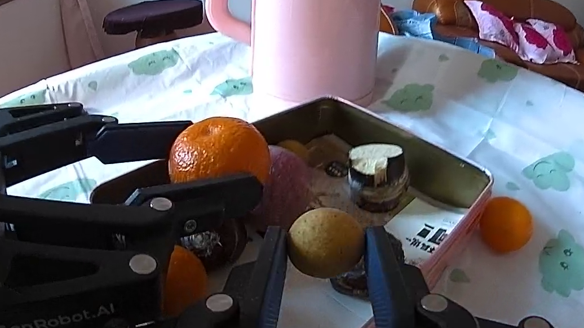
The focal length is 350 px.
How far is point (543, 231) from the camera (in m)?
0.22
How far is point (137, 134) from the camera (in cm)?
14.3
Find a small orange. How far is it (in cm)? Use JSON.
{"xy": [508, 223], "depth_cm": 19.5}
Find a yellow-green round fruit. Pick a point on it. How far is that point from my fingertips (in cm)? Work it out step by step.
Where the fingertips would meet: pixel (325, 242), depth ≈ 12.9 cm
Yellow-green round fruit: pixel (326, 241), depth ≈ 11.2 cm
Forward = object depth − fingertip depth = 11.2 − 12.9 = -1.7 cm
Right of the fingertips ≈ 0.0 cm
Down from the fingertips ≈ -0.5 cm
Total distance = √(forward² + right² + down²) = √((-1.7)² + 0.0² + (-0.5)²) = 1.8 cm
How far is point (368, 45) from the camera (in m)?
0.34
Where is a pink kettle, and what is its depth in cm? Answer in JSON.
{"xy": [310, 32], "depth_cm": 31.2}
